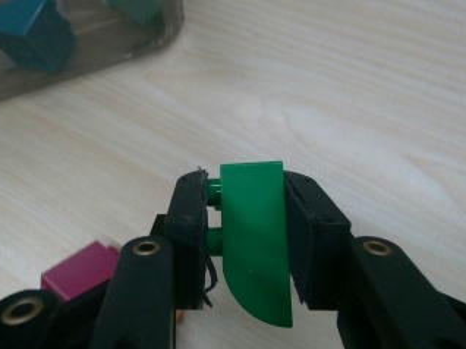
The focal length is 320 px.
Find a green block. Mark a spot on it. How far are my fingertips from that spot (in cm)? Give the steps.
Where the fingertips would meet: at (241, 194), depth ≈ 11.2 cm
Green block: at (257, 273), depth ≈ 9.3 cm
Forward = object depth - fingertip depth = 9.3 - 11.2 = -1.9 cm
Right of the fingertips ≈ 0.3 cm
Down from the fingertips ≈ 2.2 cm
Straight-line distance = √(forward² + right² + down²) = √((-1.9)² + 0.3² + 2.2²) = 2.9 cm
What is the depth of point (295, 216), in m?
0.087
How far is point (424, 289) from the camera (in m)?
0.057
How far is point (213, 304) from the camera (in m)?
0.148
